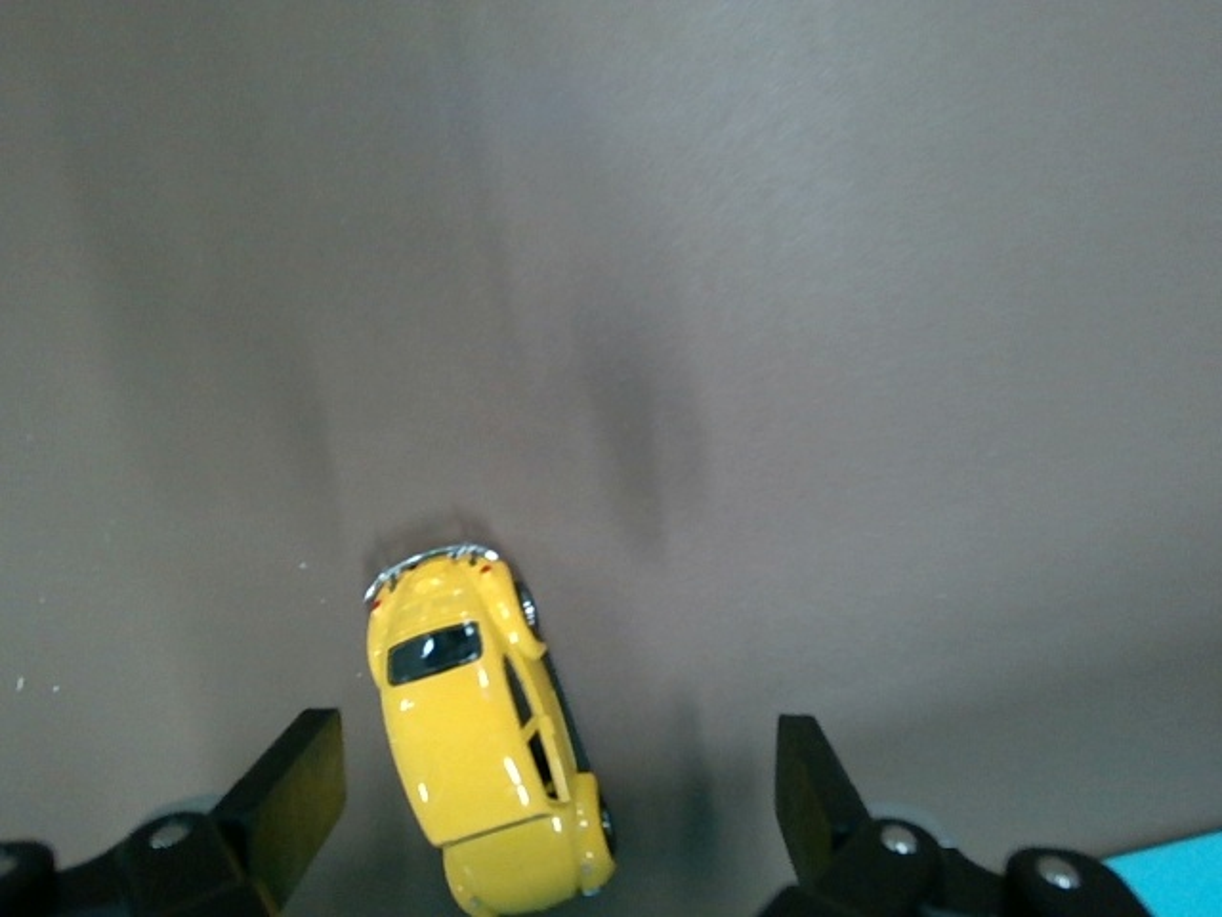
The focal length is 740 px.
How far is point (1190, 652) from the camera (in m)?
0.218
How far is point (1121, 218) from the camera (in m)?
0.209
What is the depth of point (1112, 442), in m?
0.214
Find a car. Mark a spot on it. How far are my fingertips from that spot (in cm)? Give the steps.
Where the fingertips would meet: at (566, 730), depth ~ 16.4 cm
Car: at (485, 746), depth ~ 19.2 cm
Forward = object depth - fingertip depth = 19.2 - 16.4 = 2.8 cm
Right of the fingertips ~ -2.3 cm
Down from the fingertips ~ 1.4 cm
Straight-line distance = sqrt(forward**2 + right**2 + down**2) = sqrt(2.8**2 + (-2.3)**2 + 1.4**2) = 3.9 cm
